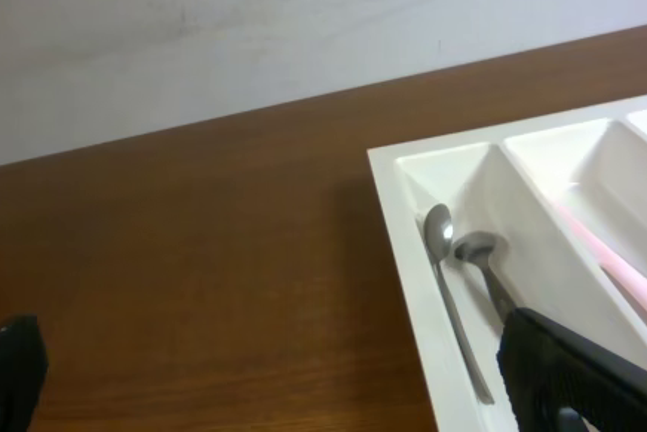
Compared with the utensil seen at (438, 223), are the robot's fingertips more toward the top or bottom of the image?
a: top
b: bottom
b
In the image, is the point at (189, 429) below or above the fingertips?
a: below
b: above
a
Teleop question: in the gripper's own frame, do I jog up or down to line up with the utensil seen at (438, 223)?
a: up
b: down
b
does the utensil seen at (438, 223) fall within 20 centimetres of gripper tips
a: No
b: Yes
a
